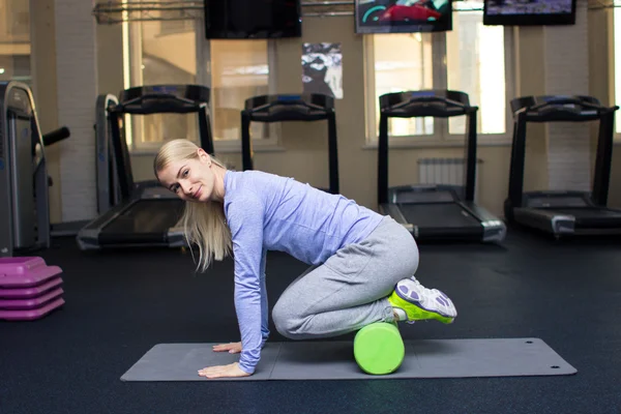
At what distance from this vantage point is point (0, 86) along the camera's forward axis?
4.85 meters

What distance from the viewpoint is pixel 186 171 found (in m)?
1.88

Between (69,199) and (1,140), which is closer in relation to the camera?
(1,140)

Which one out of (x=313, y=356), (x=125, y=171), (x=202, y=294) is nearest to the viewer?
(x=313, y=356)

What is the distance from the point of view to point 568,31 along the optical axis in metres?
6.66

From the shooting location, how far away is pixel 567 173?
675 centimetres

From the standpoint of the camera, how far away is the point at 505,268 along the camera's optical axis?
398 centimetres

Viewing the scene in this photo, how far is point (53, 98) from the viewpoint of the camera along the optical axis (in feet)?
22.6

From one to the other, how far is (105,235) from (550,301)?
3420 millimetres

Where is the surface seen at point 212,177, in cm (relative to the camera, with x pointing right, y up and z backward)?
(-30, 9, -191)

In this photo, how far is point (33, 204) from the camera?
5.23 m

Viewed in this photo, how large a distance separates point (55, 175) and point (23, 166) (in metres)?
1.97

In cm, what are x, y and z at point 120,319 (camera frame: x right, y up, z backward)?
(-85, -50, -284)

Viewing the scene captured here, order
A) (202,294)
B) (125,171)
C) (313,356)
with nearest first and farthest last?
(313,356), (202,294), (125,171)

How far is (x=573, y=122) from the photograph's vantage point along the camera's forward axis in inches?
264

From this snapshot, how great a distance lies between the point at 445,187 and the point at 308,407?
4699 millimetres

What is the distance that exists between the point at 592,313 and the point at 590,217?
8.91 feet

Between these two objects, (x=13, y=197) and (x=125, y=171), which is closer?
(x=13, y=197)

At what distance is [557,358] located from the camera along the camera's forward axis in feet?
6.64

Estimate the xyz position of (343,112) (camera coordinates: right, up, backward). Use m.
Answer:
(0.35, 1.02, -6.82)

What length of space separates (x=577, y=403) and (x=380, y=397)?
510 mm

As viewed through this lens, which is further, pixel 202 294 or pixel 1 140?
pixel 1 140

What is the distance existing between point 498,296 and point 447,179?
3752 mm
